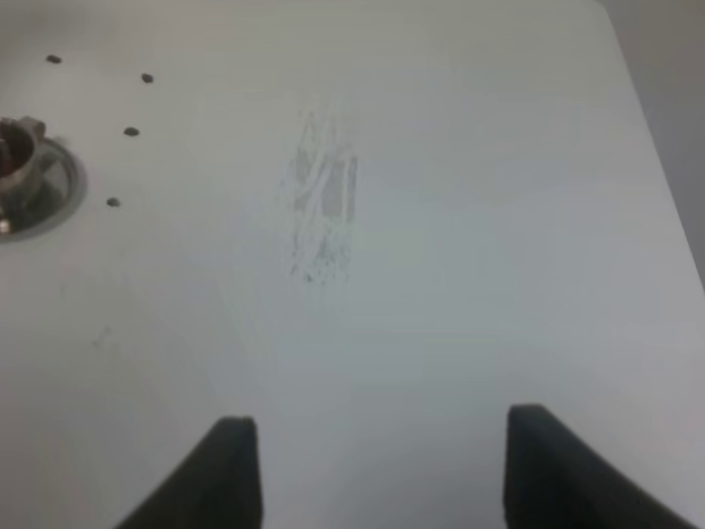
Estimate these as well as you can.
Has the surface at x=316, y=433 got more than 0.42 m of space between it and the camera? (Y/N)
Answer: N
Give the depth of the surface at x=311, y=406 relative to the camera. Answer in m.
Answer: 0.253 m
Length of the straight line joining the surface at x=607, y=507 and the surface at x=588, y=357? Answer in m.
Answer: 0.206 m
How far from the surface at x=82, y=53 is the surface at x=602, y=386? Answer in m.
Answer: 0.301 m
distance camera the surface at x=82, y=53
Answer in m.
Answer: 0.362 m
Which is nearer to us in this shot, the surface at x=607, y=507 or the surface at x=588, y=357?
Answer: the surface at x=607, y=507
